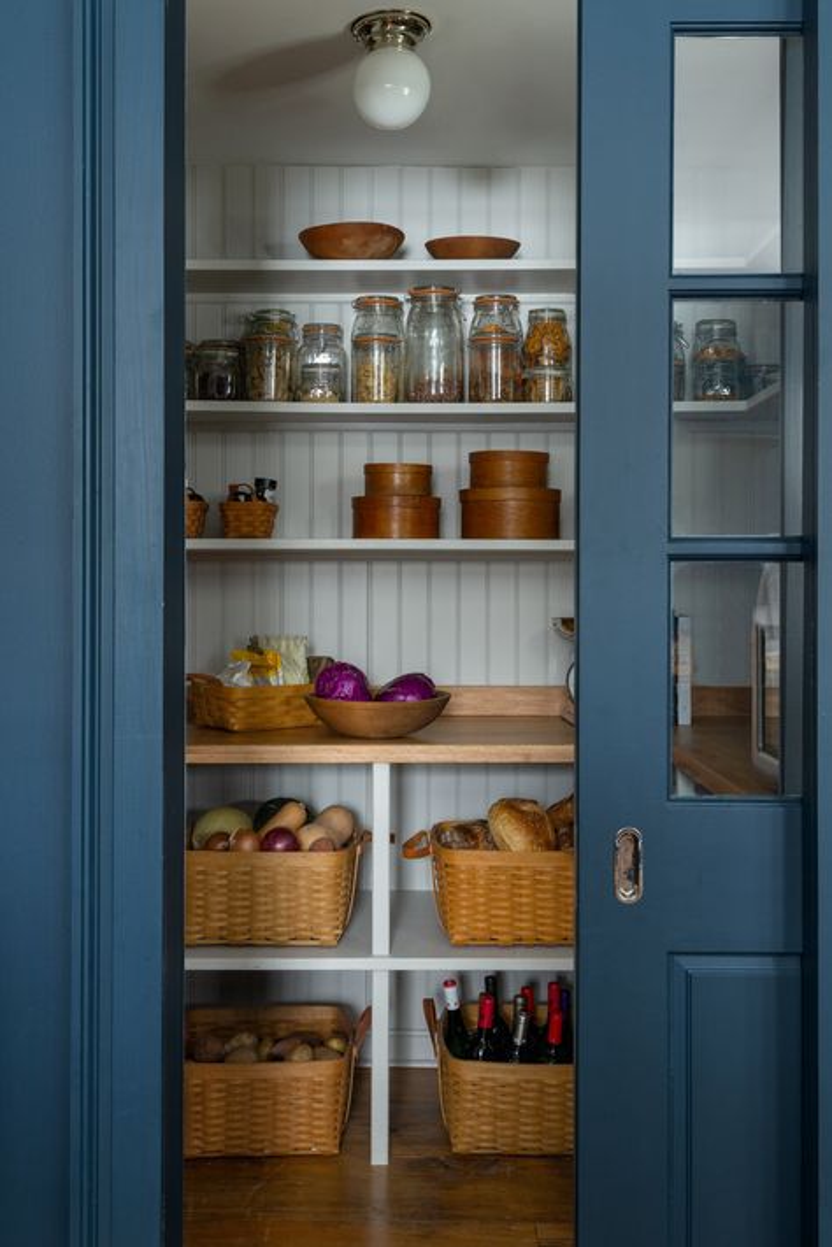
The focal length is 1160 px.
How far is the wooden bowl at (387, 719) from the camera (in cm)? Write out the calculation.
Opposite edges: (310, 709), (448, 704)
Physical size ≈ 31.9 cm
Apparent size = √((448 - 310)² + (709 - 704)²) = 138 px
Distance = focal length × physical size / apparent size = 1160 × 31.9 / 138 = 268.1 cm
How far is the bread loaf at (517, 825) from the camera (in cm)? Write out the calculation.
Opposite edges: (487, 826), (554, 826)
Physical size ≈ 15.0 cm
Apparent size = 554 - 487 = 67 px
Distance = focal length × physical size / apparent size = 1160 × 15.0 / 67 = 259.7 cm
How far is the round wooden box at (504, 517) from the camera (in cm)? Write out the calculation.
Opposite edges: (460, 513), (560, 512)
Physical size ≈ 24.8 cm
Apparent size = √((560 - 460)² + (513 - 512)²) = 100 px
Distance = focal length × physical size / apparent size = 1160 × 24.8 / 100 = 287.7 cm
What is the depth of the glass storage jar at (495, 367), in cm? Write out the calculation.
Opposite edges: (493, 331), (493, 403)
Physical size ≈ 18.0 cm
Apparent size = 403 - 331 = 72 px
Distance = focal length × physical size / apparent size = 1160 × 18.0 / 72 = 290.0 cm
